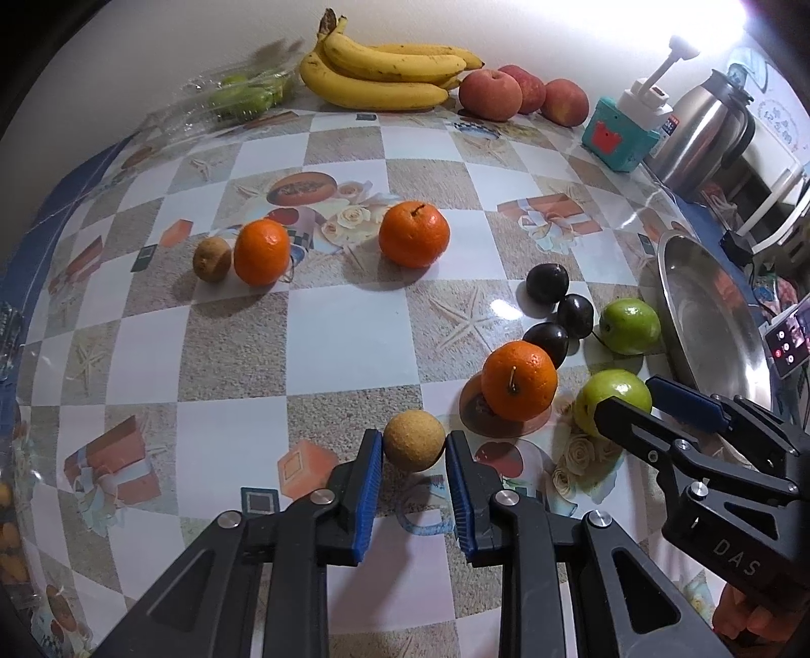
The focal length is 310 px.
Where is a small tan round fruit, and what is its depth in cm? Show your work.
Position in the image: (414, 435)
Endpoints: (391, 462), (435, 418)
Apparent span = √((435 - 391)² + (462 - 418)²) = 62 px
True span ≈ 2.5 cm
Depth = focal length × true span / apparent span = 310 × 2.5 / 62 = 12.5 cm
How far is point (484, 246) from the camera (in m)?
0.19
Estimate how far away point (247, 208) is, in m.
0.18
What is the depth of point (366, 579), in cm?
11.5
